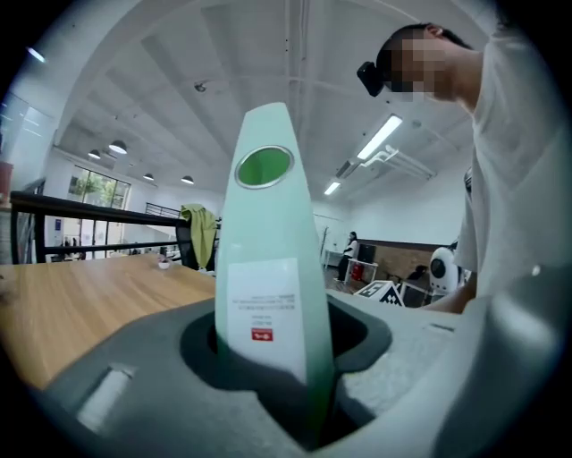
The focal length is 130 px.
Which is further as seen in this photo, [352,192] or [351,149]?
[352,192]

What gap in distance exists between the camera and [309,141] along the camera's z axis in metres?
3.05

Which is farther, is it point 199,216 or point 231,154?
point 231,154

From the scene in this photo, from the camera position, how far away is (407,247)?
2434 millimetres

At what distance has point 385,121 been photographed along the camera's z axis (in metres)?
1.32

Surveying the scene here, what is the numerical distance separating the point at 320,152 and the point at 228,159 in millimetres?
3917

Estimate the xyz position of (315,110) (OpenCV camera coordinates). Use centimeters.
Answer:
(57.5, -215.3, 204.2)

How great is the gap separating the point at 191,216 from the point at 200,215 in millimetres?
91

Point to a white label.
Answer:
(264, 308)

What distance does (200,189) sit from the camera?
570.8cm

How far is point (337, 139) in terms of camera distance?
105.72 inches

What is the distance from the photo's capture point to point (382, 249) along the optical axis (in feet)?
10.96

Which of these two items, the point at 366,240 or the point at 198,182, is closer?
the point at 366,240

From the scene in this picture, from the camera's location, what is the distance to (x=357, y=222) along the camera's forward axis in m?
5.00

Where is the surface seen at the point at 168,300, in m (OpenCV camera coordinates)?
(-0.455, 0.294, 0.393)

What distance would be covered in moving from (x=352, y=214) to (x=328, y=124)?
4127 mm

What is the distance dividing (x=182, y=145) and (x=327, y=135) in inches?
209.01

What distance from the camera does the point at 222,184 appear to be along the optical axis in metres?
5.76
